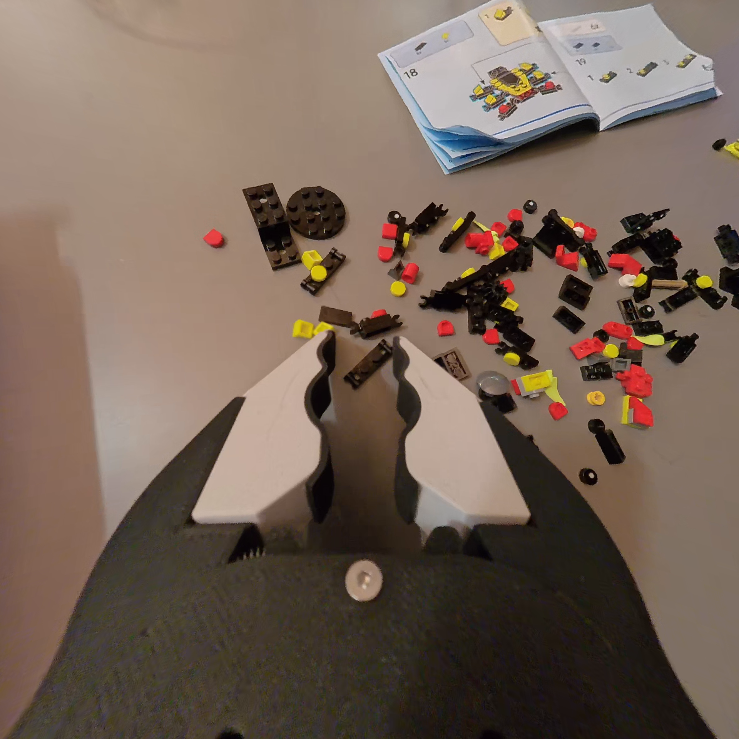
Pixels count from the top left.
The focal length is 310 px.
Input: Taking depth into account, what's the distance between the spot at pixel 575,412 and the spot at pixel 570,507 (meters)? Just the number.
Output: 0.122
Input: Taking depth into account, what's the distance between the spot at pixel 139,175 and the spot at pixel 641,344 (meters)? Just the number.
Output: 0.292
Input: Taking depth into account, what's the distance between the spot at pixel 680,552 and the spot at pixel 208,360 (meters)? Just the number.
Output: 0.250
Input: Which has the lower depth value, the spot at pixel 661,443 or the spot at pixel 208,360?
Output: spot at pixel 208,360
